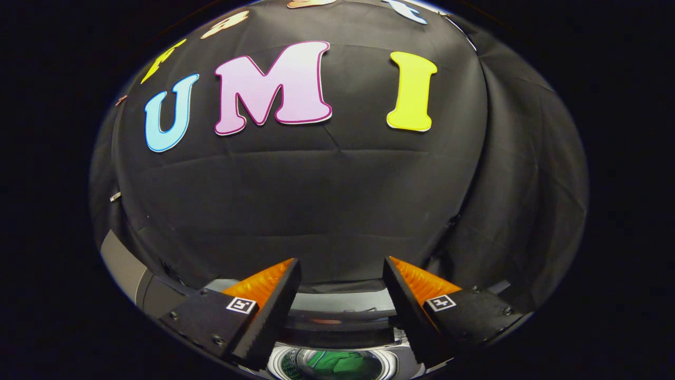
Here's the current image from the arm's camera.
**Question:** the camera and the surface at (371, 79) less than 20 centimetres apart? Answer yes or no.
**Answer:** No.

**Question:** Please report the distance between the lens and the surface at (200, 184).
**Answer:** 47.6 centimetres.

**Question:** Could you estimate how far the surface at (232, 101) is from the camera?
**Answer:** 35.8 centimetres.

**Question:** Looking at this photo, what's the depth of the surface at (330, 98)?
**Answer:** 39.4 centimetres.

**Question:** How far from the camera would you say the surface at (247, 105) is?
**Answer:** 37.4 centimetres.

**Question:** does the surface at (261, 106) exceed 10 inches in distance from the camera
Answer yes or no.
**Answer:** Yes.

